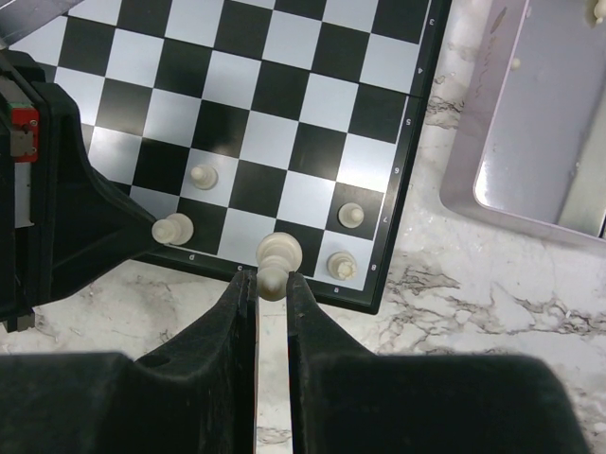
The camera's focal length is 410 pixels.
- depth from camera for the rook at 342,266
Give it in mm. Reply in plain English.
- The distance from the camera to the rook at 342,266 is 260 millimeters.
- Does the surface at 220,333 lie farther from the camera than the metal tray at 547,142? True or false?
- False.
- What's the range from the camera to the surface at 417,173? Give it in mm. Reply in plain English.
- Along the camera's viewing axis, the surface at 417,173 is 282 millimeters out.
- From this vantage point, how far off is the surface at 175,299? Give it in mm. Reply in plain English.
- From the look of it, the surface at 175,299 is 278 millimeters from the camera.
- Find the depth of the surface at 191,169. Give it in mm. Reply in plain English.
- From the viewpoint of this photo, the surface at 191,169 is 259 millimeters away.
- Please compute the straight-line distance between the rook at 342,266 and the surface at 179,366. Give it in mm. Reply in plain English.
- The rook at 342,266 and the surface at 179,366 are 198 millimeters apart.
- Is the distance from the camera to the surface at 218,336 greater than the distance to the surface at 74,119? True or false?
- False.
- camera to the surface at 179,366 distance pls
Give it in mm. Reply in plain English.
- Along the camera's viewing axis, the surface at 179,366 is 68 millimeters out.
